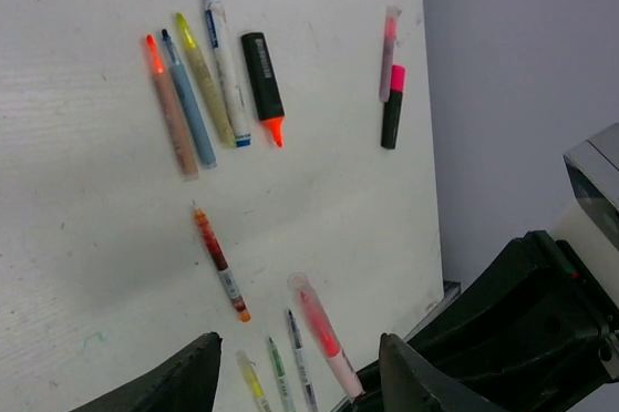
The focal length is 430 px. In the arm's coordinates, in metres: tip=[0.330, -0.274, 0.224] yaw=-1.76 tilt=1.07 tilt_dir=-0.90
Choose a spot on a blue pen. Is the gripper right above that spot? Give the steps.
Blue pen: pixel (175, 69)
Spot straight below the gripper: (64, 273)
Error right in the picture ≈ 0.082 m
Error up in the picture ≈ 0.148 m
Picture right, in the arm's axes = (cos(yaw), sin(yaw)) = (cos(-1.76), sin(-1.76)) = (-0.188, -0.982)
Picture up, in the arm's axes = (-sin(yaw), cos(yaw)) = (0.982, -0.188)
Move = error right × picture right + error up × picture up = 0.082 × (-0.188, -0.982) + 0.148 × (0.982, -0.188) = (0.130, -0.108) m
New position = tip + move = (0.330, -0.274) + (0.130, -0.108) = (0.460, -0.382) m
Length of the move = √(0.130² + (-0.108)²) = 0.169 m
Lined up (within 0.02 m)? 0.169 ≥ 0.02, so no
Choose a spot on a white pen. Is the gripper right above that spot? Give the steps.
White pen: pixel (215, 16)
Spot straight below the gripper: (64, 273)
Error right in the picture ≈ 0.115 m
Error up in the picture ≈ 0.196 m
Picture right, in the arm's axes = (cos(yaw), sin(yaw)) = (cos(-1.76), sin(-1.76)) = (-0.188, -0.982)
Picture up, in the arm's axes = (-sin(yaw), cos(yaw)) = (0.982, -0.188)
Move = error right × picture right + error up × picture up = 0.115 × (-0.188, -0.982) + 0.196 × (0.982, -0.188) = (0.171, -0.150) m
New position = tip + move = (0.330, -0.274) + (0.171, -0.150) = (0.501, -0.424) m
Length of the move = √(0.171² + (-0.150)²) = 0.227 m
Lined up (within 0.02 m)? 0.227 ≥ 0.02, so no
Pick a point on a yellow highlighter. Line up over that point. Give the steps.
Yellow highlighter: pixel (245, 364)
Spot straight below the gripper: (64, 273)
Error right in the picture ≈ 0.153 m
Error up in the picture ≈ -0.104 m
Picture right, in the arm's axes = (cos(yaw), sin(yaw)) = (cos(-1.76), sin(-1.76)) = (-0.188, -0.982)
Picture up, in the arm's axes = (-sin(yaw), cos(yaw)) = (0.982, -0.188)
Move = error right × picture right + error up × picture up = 0.153 × (-0.188, -0.982) + (-0.104) × (0.982, -0.188) = (-0.131, -0.131) m
New position = tip + move = (0.330, -0.274) + (-0.131, -0.131) = (0.199, -0.405) m
Length of the move = √((-0.131)² + (-0.131)²) = 0.185 m
Lined up already (within 0.02 m)? 0.185 ≥ 0.02, so no
